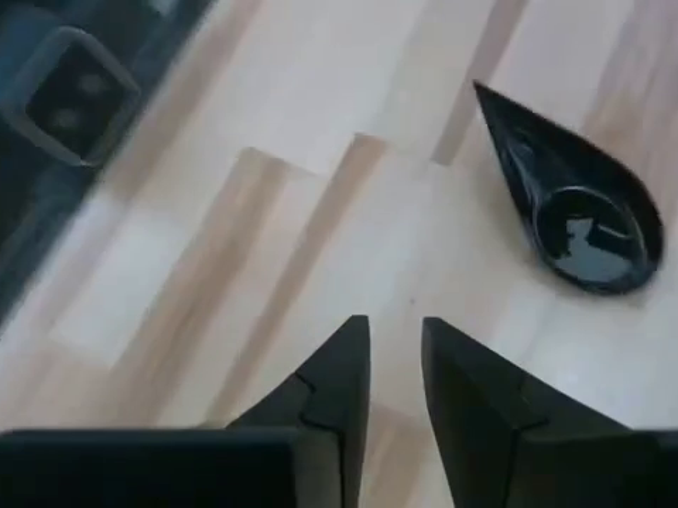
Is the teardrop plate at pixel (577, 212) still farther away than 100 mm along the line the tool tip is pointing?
no
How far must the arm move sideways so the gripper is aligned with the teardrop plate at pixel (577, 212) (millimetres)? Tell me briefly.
76 mm to the right, roughly.
